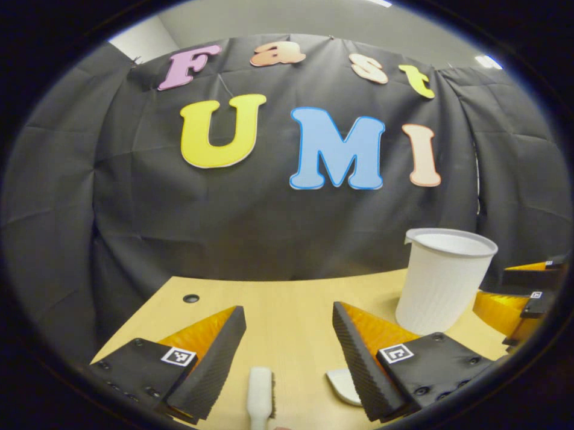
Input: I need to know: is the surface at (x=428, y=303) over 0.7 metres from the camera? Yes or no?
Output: no
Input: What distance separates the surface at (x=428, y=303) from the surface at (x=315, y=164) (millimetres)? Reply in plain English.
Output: The 3D distance between the surface at (x=428, y=303) and the surface at (x=315, y=164) comes to 599 millimetres.
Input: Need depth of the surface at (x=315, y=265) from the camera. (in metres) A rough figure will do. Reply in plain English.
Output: Relative to the camera, the surface at (x=315, y=265) sits at a depth of 0.72 metres.
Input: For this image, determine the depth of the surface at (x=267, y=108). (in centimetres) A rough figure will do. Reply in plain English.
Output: From where the picture was taken, the surface at (x=267, y=108) is about 62 centimetres away.
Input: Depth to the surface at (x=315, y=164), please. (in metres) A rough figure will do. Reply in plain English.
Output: The depth of the surface at (x=315, y=164) is 0.66 metres.
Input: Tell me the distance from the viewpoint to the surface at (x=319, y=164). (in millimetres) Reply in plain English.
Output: The camera is separated from the surface at (x=319, y=164) by 666 millimetres.
